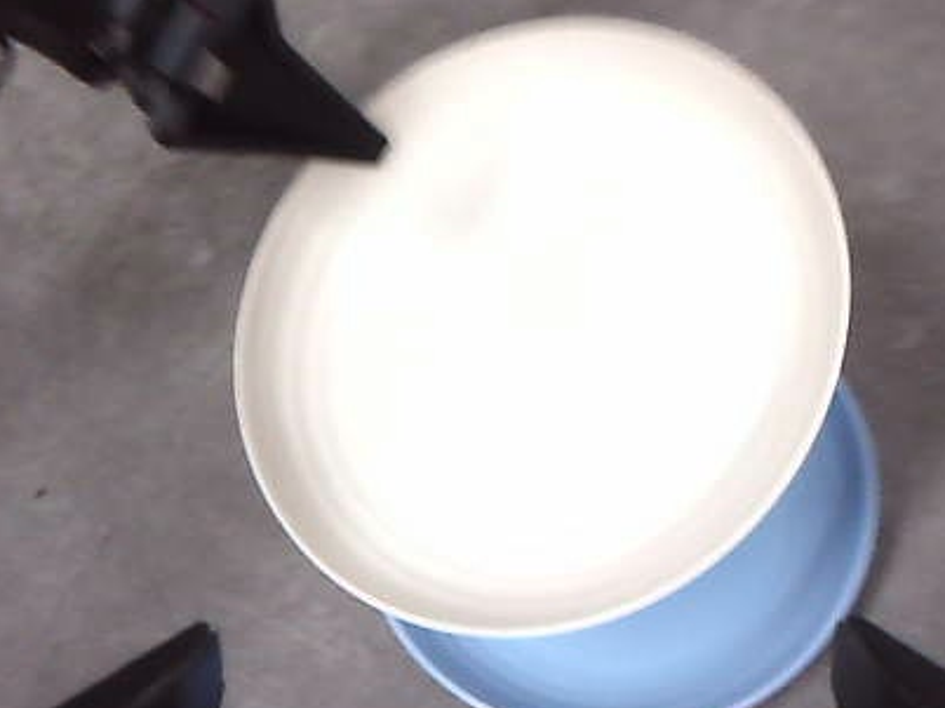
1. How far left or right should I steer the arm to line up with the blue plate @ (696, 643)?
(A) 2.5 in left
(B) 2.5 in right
B
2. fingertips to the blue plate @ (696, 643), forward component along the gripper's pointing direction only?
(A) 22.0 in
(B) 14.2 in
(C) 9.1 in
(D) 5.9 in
C
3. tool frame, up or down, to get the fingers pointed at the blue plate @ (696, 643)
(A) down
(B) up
A
